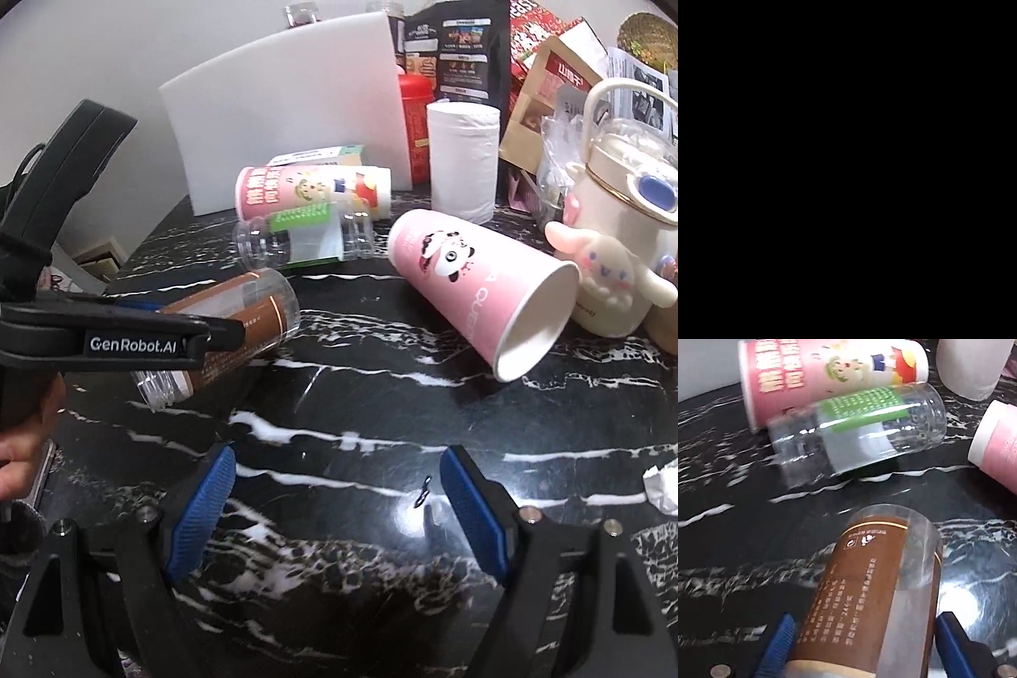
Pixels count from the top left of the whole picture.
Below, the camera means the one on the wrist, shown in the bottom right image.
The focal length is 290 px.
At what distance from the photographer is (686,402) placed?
0.299m

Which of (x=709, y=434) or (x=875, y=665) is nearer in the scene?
(x=875, y=665)

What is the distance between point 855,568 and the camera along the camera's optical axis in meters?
0.118

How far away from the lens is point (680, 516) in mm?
218

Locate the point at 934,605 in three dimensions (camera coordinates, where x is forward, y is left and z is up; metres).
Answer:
(0.115, -0.038, -0.042)

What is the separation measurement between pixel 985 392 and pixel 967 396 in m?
0.022

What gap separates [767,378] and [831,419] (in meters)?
0.066

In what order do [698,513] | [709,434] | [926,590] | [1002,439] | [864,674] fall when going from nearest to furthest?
[864,674]
[926,590]
[1002,439]
[698,513]
[709,434]

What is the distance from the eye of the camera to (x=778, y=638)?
0.336 feet

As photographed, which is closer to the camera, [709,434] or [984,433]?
[984,433]

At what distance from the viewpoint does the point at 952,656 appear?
88 mm

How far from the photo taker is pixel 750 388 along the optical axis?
19.6 centimetres

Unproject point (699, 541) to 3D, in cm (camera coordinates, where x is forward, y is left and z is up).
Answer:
(20.6, 11.9, -2.4)

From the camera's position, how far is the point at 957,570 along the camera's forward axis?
19.0 centimetres

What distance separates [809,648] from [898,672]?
3.3 cm

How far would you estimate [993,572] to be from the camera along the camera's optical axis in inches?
7.44

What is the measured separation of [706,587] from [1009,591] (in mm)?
225
